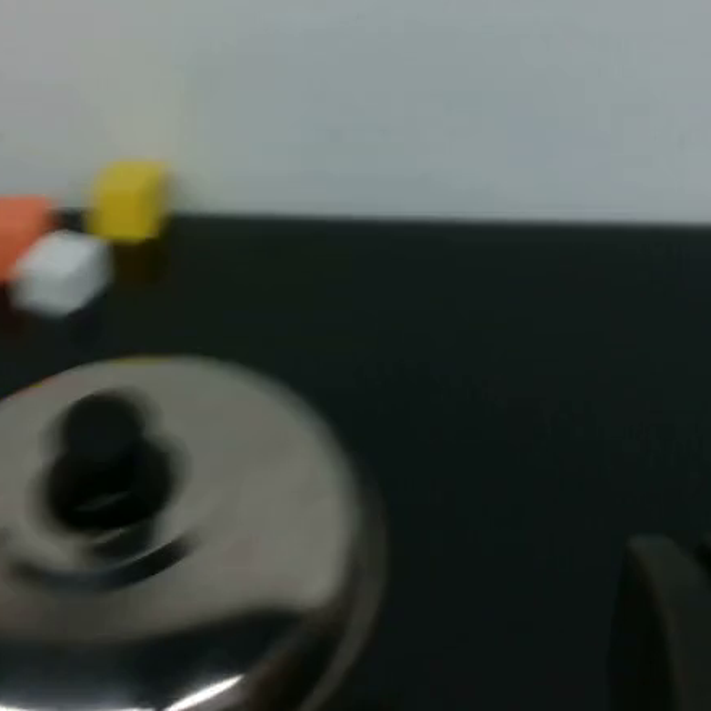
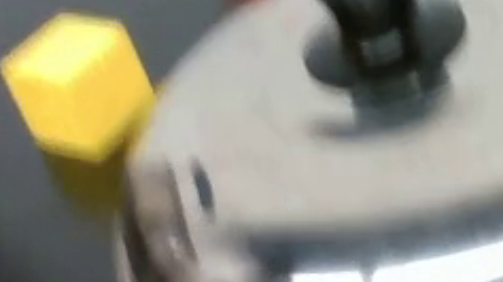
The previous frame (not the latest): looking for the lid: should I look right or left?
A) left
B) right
A
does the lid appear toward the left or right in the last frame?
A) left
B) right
B
